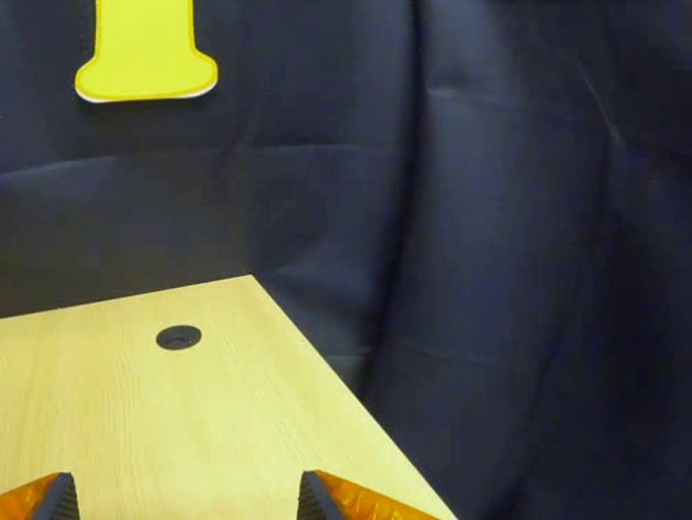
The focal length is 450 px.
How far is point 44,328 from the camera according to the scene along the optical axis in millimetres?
455

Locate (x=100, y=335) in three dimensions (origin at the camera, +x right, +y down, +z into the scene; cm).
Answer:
(-29.0, 10.4, 45.9)

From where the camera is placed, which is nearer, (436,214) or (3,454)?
(3,454)

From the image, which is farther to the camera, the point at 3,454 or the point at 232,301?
the point at 232,301

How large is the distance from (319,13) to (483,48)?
209mm

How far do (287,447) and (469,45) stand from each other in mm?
548

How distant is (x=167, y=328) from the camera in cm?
48.6

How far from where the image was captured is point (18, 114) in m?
0.355

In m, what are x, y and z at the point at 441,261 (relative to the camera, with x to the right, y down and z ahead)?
(0.130, 0.000, 0.579)

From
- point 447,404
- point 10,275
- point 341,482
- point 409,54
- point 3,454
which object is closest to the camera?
point 341,482

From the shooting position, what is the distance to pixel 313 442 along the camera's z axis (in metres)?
0.339

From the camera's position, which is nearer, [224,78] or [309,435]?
[309,435]

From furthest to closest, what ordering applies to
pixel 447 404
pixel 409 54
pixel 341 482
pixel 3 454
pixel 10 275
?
pixel 447 404 > pixel 409 54 > pixel 10 275 > pixel 3 454 > pixel 341 482

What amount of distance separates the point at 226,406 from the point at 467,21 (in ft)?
1.914

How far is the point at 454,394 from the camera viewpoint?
60.6 centimetres

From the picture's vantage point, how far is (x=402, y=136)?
576 millimetres

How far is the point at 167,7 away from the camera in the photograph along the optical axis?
388mm

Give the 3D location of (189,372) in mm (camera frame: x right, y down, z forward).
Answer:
(-155, 131, 414)

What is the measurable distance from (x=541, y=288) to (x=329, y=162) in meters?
0.332

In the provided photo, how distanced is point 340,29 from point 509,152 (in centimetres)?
26.4

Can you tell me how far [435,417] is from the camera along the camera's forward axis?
2.054ft

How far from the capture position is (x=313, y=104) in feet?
1.736

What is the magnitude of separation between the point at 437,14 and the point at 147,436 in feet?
2.107
